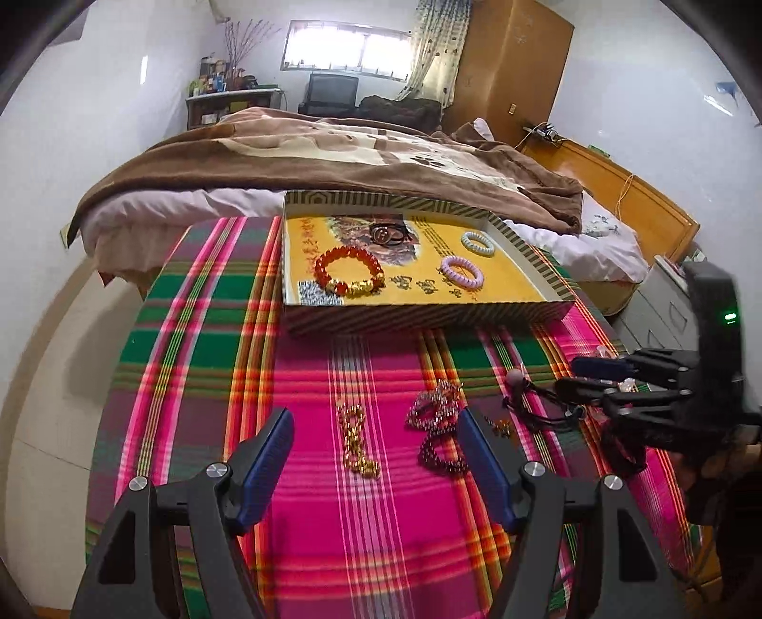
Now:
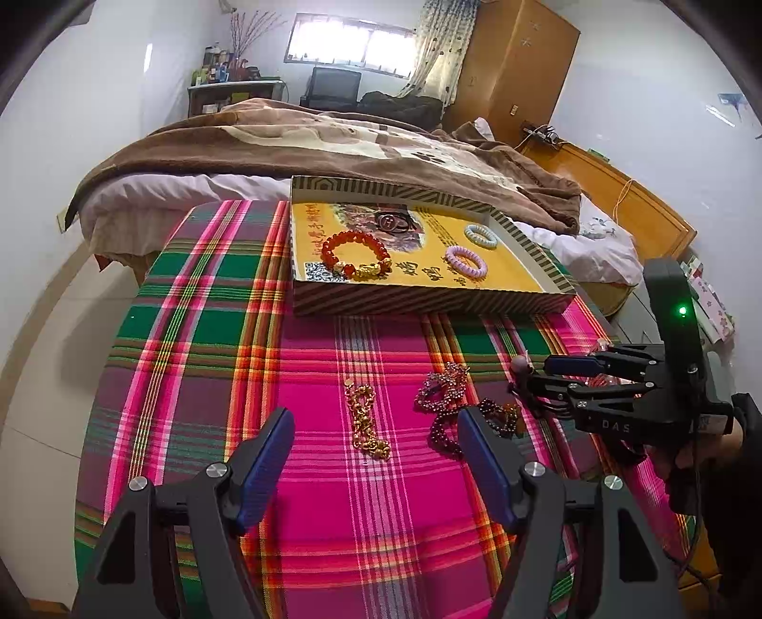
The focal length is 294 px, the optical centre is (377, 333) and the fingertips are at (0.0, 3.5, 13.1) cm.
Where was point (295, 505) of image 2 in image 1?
[289, 523]
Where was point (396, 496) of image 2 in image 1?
[385, 514]
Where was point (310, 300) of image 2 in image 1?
[303, 320]
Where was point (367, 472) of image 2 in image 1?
[357, 491]
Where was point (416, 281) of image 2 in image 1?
[410, 296]
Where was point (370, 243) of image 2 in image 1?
[364, 257]
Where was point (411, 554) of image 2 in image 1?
[400, 570]
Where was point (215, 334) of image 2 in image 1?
[212, 357]
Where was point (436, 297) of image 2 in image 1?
[429, 313]
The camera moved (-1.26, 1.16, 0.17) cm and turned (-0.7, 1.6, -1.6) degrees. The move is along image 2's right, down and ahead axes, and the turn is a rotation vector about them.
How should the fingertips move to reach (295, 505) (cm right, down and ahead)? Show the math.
Same point in image 1: (289, 523)
Lens distortion: too large to triangulate
Depth by eye ≈ 12.9 cm
Right of the camera ≈ -4.3 cm
Down from the camera ≈ 9.0 cm
Offset = (right, down, depth) − fingertips = (-4.3, 9.0, 12.9) − (0.0, 3.5, 13.1) = (-4.3, 5.5, -0.2) cm
Between the fingers? no
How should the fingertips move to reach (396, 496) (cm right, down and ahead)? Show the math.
Same point in image 1: (385, 514)
Lens distortion: too large to triangulate
Depth by eye ≈ 14.5 cm
Right of the camera ≈ 1.0 cm
Down from the camera ≈ 9.1 cm
Offset = (right, down, depth) − fingertips = (1.0, 9.1, 14.5) − (0.0, 3.5, 13.1) = (1.0, 5.6, 1.4) cm
Between the fingers? no
